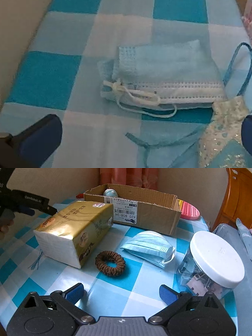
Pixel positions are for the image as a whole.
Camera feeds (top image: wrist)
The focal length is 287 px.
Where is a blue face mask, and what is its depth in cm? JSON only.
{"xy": [162, 78], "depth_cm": 19.0}
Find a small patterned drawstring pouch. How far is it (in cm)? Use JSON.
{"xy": [222, 151], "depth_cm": 16.3}
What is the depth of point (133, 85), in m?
0.188
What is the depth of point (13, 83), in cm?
21.9
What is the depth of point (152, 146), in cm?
18.6
